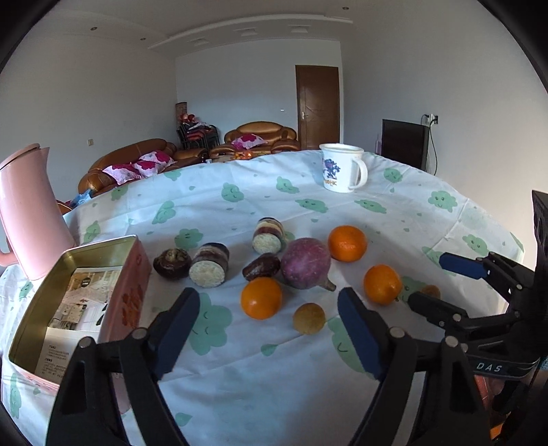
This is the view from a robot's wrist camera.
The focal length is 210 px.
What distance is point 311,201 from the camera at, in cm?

Close to 38 centimetres.

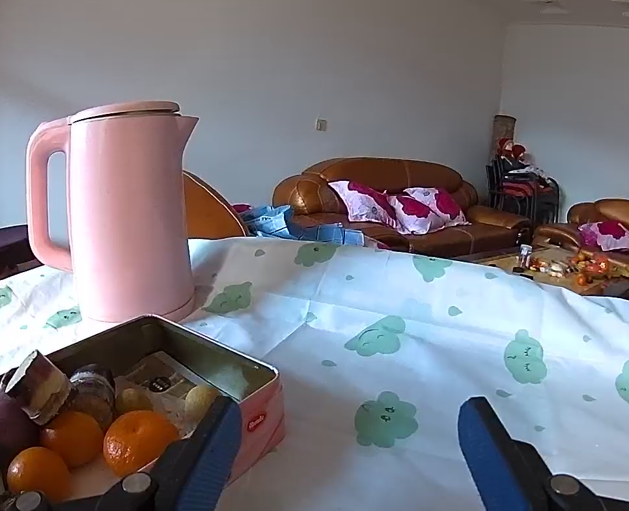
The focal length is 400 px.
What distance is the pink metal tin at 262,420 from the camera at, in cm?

Close to 22 centimetres.

